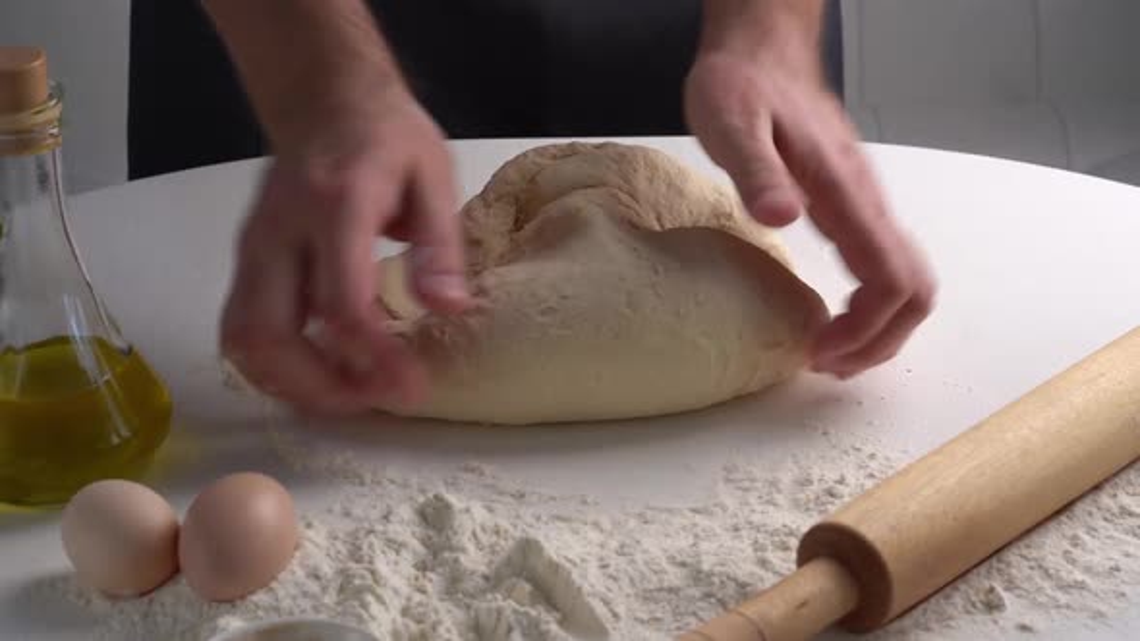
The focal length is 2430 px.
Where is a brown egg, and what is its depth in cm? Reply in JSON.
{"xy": [236, 535], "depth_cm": 100.7}
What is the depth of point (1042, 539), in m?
1.062
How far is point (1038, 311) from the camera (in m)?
1.258
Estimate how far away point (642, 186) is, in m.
1.238
